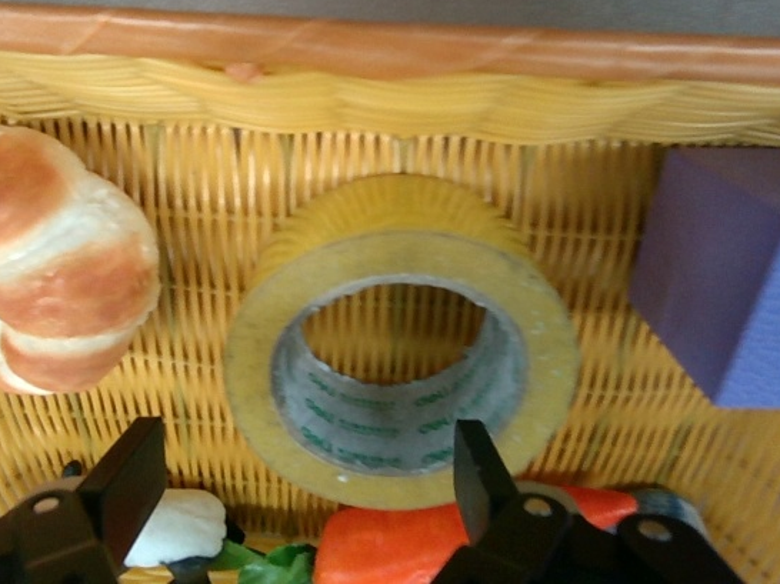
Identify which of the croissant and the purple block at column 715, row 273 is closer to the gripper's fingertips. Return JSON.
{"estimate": "croissant"}
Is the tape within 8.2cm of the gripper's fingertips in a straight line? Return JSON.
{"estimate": true}
